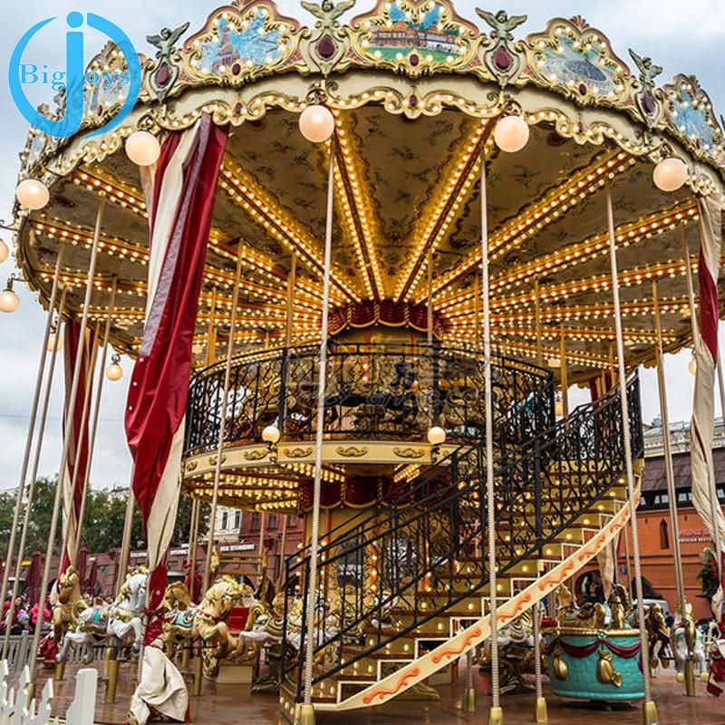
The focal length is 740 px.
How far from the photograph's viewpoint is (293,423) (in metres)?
10.2

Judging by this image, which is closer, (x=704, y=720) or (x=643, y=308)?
(x=704, y=720)

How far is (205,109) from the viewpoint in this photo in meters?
7.67

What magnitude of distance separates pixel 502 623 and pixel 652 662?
3618 millimetres

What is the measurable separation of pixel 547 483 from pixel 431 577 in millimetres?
2246

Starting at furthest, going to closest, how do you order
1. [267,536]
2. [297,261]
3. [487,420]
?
[267,536] > [297,261] > [487,420]

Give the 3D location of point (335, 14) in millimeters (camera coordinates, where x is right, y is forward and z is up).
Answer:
(-272, 7473, 3532)

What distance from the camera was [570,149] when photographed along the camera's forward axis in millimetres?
8547

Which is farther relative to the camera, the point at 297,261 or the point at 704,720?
the point at 297,261

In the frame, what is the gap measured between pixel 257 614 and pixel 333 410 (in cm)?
287

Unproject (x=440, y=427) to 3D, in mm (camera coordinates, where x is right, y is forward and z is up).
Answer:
(1027, 9633, -849)

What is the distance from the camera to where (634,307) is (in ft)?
42.2

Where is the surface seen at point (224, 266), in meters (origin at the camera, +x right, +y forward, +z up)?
(-2.25, 11.98, 1.56)

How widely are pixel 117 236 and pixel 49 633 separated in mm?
6526

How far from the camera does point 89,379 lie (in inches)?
506

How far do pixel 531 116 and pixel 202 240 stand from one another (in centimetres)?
357

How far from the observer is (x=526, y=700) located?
830 cm

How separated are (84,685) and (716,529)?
7.07 m

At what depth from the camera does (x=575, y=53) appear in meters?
7.81

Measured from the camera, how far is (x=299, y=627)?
788cm

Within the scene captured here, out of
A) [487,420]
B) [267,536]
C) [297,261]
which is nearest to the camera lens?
[487,420]

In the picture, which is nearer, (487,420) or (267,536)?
(487,420)

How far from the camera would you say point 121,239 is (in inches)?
432
